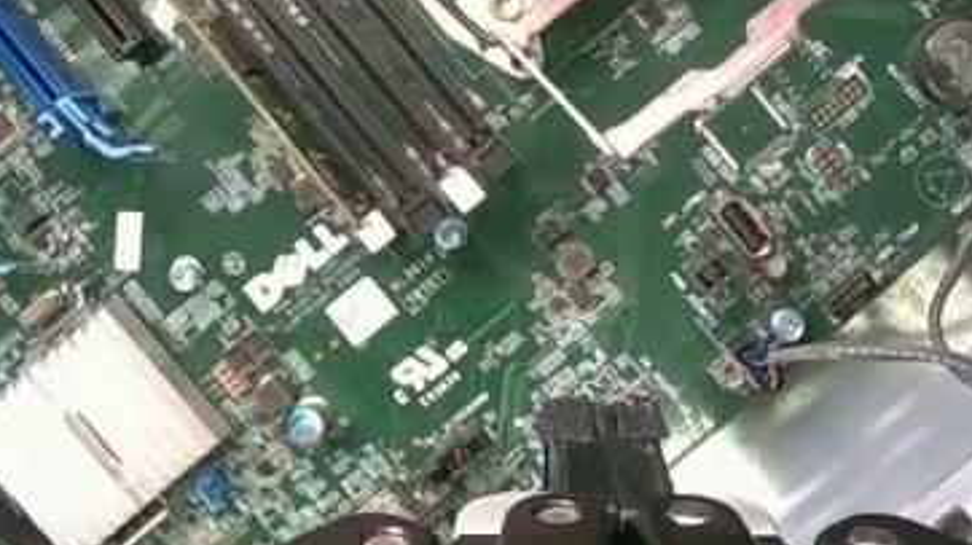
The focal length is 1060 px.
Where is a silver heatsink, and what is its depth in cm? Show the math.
Location: (103, 425)
Endpoints: (15, 499), (169, 366)
Size in pixels = sqrt((169 - 15)**2 + (499 - 366)**2) = 203 px
True size ~ 4.5 cm
Distance = focal length * true size / size in pixels = 1060 * 4.5 / 203 = 23.5 cm
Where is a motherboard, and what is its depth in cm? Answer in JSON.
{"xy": [299, 30], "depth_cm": 24.6}
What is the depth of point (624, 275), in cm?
24.9
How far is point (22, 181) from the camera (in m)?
0.247
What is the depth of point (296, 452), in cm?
24.7
